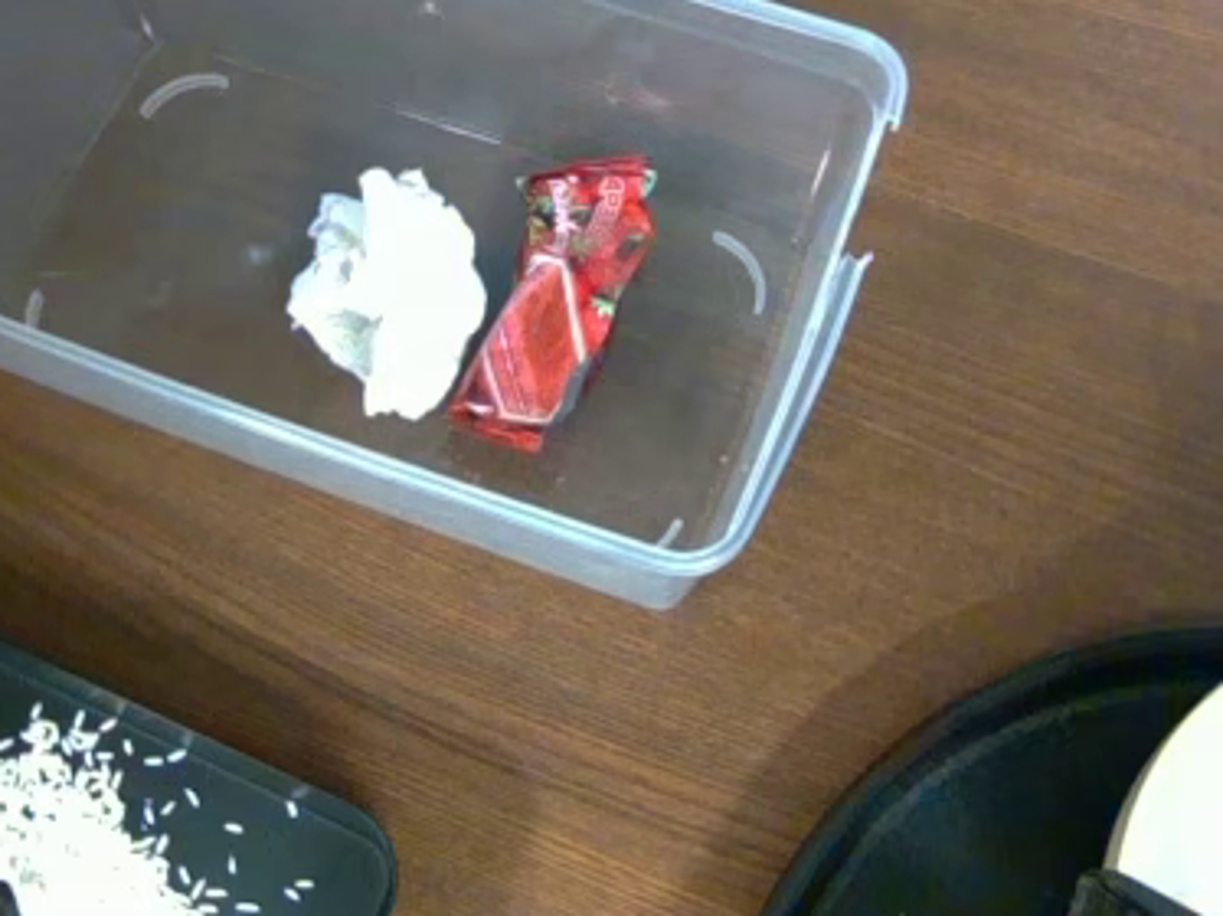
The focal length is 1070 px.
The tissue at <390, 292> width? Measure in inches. about 2.7 inches
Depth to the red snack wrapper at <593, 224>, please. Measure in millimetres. about 392 millimetres
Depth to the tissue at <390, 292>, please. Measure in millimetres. about 375 millimetres
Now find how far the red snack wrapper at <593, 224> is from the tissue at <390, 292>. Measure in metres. about 0.080 metres
